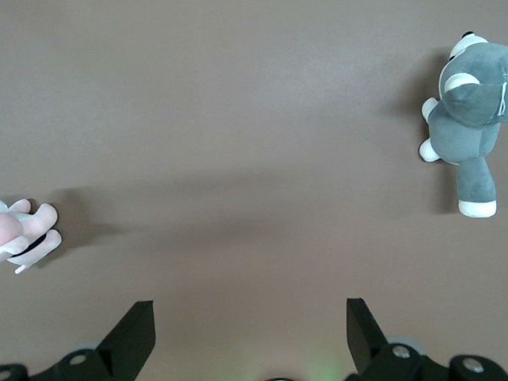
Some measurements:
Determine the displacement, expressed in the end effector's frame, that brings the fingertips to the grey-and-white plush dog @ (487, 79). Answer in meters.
right 0.297 m; up 0.169 m; forward 0.283 m

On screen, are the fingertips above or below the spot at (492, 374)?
above

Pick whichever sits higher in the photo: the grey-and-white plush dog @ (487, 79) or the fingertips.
the grey-and-white plush dog @ (487, 79)

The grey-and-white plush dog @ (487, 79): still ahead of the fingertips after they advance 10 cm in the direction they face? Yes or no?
yes

